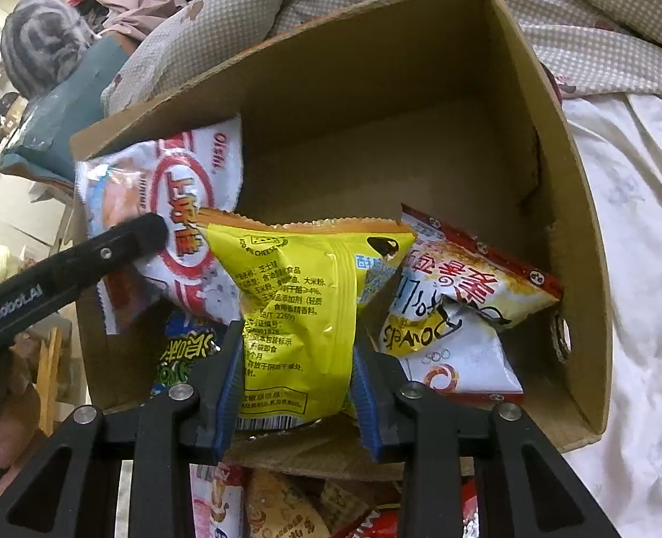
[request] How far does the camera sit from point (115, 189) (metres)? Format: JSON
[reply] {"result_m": 0.142}
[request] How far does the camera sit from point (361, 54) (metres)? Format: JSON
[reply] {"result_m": 0.134}
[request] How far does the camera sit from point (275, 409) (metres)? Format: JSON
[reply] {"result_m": 0.101}
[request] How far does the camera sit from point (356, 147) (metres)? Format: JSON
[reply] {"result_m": 0.210}
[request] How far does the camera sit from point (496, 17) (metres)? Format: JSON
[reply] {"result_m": 0.092}
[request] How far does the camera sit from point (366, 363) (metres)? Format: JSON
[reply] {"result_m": 0.092}
